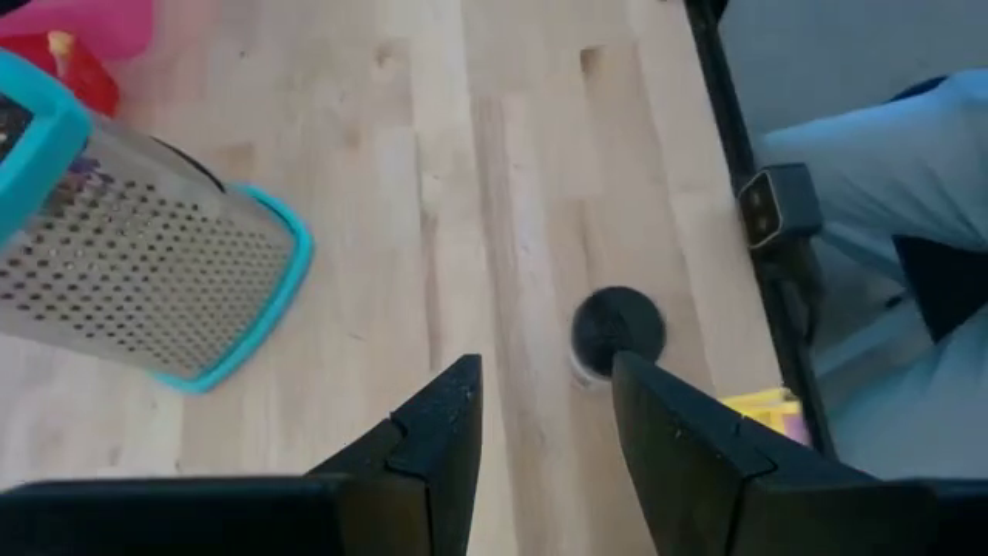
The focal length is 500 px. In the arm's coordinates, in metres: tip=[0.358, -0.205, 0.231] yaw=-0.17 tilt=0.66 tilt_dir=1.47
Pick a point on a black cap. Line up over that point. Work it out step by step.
Black cap: pixel (619, 328)
Spot straight below the gripper: (535, 419)
Error right in the image ≈ 0.040 m
Error up in the image ≈ 0.036 m
Image right, in the arm's axes = (cos(yaw), sin(yaw)) = (cos(-0.17), sin(-0.17)) = (0.986, -0.169)
Image up, in the arm's axes = (-sin(yaw), cos(yaw)) = (0.169, 0.986)
Move = error right · image right + error up · image up = 0.040 · (0.986, -0.169) + 0.036 · (0.169, 0.986) = (0.046, 0.029) m
Goal = tip + move = (0.358, -0.205) + (0.046, 0.029) = (0.404, -0.176) m
Length of the move = √(0.046² + 0.029²) = 0.054 m
Already lined up (within 0.02 m)? 0.054 ≥ 0.02, so no
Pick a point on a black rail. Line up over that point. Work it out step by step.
Black rail: pixel (726, 107)
Spot straight below the gripper: (535, 419)
Error right in the image ≈ 0.153 m
Error up in the image ≈ 0.229 m
Image right, in the arm's axes = (cos(yaw), sin(yaw)) = (cos(-0.17), sin(-0.17)) = (0.986, -0.169)
Image up, in the arm's axes = (-sin(yaw), cos(yaw)) = (0.169, 0.986)
Move = error right · image right + error up · image up = 0.153 · (0.986, -0.169) + 0.229 · (0.169, 0.986) = (0.190, 0.200) m
Goal = tip + move = (0.358, -0.205) + (0.190, 0.200) = (0.548, -0.005) m
Length of the move = √(0.190² + 0.200²) = 0.276 m
Already lined up (within 0.02 m)? 0.276 ≥ 0.02, so no
